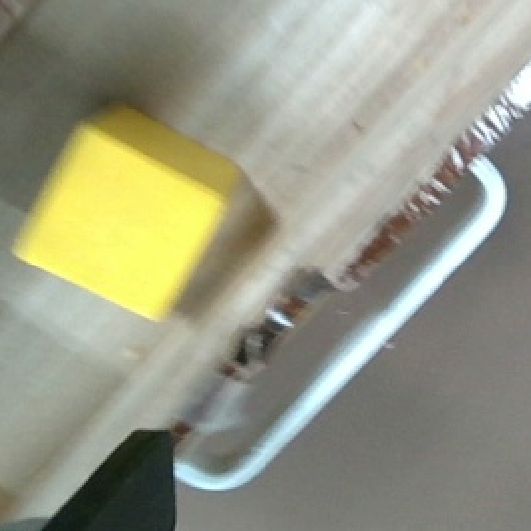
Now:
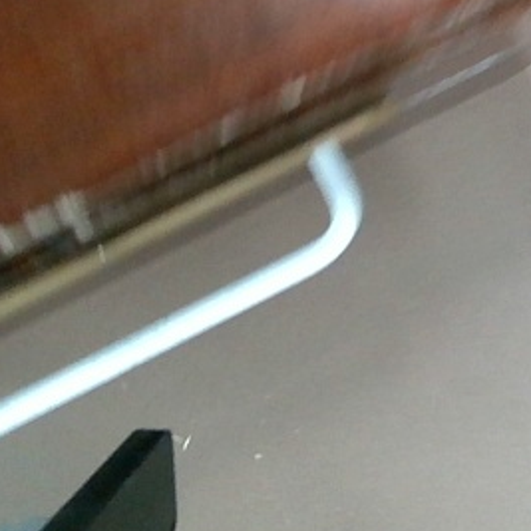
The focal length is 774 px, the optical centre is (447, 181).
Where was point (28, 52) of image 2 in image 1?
out of view
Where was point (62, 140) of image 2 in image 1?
out of view
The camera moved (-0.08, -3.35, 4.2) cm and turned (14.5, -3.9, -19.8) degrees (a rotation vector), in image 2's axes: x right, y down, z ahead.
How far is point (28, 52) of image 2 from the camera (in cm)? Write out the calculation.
In image 1: out of view, so can't triangulate
Depth by eye ≈ 16.3 cm
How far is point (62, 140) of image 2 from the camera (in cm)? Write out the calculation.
In image 1: out of view, so can't triangulate
Depth by eye ≈ 16.3 cm
